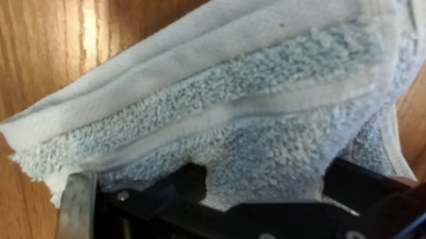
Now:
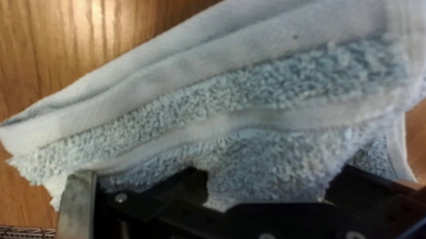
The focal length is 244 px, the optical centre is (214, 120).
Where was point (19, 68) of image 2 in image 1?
out of view
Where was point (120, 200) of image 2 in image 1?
on the gripper
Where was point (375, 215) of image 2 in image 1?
on the gripper
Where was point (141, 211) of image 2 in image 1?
on the gripper
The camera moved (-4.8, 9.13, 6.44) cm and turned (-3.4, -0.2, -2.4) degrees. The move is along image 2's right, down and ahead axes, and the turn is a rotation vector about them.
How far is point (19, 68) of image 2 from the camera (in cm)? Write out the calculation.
Same point in image 1: out of view, so can't triangulate
Depth by eye: about 9.9 cm
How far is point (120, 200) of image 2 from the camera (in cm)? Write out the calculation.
Same point in image 1: it moves with the camera, so can't triangulate
Depth by eye: about 9.0 cm
